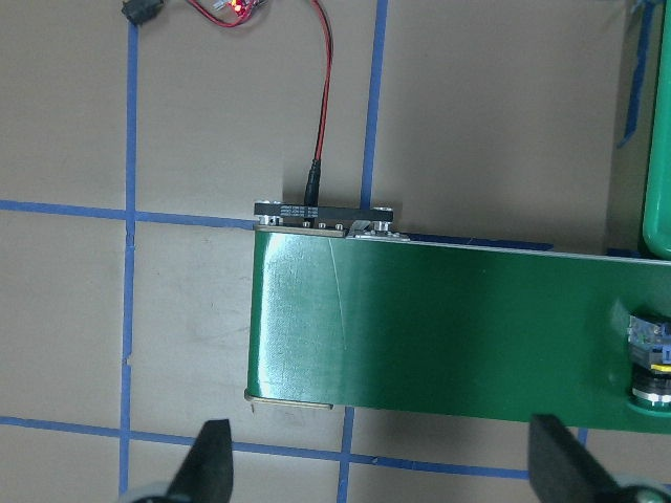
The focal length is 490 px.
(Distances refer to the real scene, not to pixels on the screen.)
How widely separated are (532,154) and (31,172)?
502 millimetres

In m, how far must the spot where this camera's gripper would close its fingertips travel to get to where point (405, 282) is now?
0.26

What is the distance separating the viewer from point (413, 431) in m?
0.51

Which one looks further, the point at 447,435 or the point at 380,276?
the point at 447,435

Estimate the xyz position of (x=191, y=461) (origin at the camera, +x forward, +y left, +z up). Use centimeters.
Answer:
(12.0, 3.6, -5.2)

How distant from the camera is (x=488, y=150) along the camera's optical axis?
47.0cm

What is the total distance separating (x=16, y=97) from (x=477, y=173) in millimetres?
468

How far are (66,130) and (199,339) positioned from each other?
25.1 cm

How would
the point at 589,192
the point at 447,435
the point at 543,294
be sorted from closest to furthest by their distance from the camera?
the point at 543,294
the point at 589,192
the point at 447,435

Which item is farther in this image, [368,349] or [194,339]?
[194,339]

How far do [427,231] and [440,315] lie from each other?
0.10 meters

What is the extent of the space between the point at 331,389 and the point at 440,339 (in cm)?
10.5

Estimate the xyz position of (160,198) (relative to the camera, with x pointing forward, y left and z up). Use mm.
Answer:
(494, 180, 56)

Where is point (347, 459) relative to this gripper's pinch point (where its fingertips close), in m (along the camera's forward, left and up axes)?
(0.355, 0.003, -0.161)

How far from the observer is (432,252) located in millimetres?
410

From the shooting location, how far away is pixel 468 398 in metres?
0.42

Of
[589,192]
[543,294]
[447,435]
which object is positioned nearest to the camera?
[543,294]

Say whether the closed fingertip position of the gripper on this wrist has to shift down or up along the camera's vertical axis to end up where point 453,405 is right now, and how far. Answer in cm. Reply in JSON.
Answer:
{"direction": "down", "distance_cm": 7.5}

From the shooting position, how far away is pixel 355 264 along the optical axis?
0.42 m

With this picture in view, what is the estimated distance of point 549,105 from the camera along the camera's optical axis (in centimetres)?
46.2

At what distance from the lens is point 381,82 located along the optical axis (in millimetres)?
468

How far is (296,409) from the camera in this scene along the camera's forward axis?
51.2 centimetres

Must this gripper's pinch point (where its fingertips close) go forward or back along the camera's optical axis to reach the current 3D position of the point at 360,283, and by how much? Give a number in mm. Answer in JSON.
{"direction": "forward", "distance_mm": 257}

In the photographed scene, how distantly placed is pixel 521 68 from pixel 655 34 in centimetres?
12.5

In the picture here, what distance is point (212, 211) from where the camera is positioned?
493 millimetres

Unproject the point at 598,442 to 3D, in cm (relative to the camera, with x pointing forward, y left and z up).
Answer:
(49.9, -26.8, -19.5)

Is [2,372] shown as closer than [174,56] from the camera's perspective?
No
